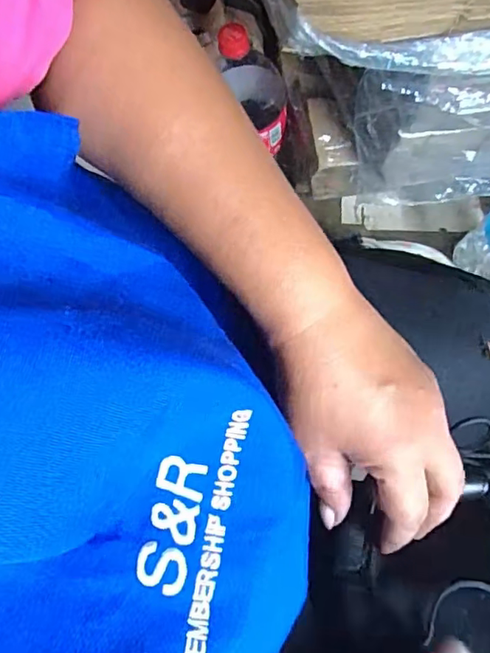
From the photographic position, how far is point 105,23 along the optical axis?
22.6 centimetres

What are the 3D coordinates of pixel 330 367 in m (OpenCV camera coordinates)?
(0.041, 0.018, 0.249)

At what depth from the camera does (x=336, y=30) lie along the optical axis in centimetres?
35.8

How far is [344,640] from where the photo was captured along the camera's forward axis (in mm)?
288

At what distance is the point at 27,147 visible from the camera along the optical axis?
0.607ft

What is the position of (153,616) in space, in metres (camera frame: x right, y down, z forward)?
(-0.028, 0.088, 0.174)

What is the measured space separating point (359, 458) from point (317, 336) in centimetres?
6.2

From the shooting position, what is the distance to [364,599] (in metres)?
0.29

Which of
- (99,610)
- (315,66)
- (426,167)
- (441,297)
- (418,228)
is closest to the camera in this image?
(99,610)

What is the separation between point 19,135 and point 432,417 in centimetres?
21.5

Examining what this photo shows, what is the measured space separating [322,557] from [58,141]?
0.24m

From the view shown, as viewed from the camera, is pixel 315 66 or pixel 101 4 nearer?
pixel 101 4

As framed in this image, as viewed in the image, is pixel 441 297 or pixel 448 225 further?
pixel 448 225

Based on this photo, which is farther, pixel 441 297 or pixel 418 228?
pixel 418 228

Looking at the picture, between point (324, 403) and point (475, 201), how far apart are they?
2.074ft

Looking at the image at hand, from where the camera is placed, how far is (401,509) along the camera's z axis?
25.5cm

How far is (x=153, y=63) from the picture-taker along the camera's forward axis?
0.751ft

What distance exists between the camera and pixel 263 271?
0.24 m

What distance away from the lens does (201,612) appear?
178 millimetres

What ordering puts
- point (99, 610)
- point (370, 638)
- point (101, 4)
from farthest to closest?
1. point (370, 638)
2. point (101, 4)
3. point (99, 610)

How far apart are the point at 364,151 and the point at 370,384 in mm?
375

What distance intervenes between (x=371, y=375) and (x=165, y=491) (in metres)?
0.11

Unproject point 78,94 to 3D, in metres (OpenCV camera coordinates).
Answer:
(-0.072, -0.102, 0.227)
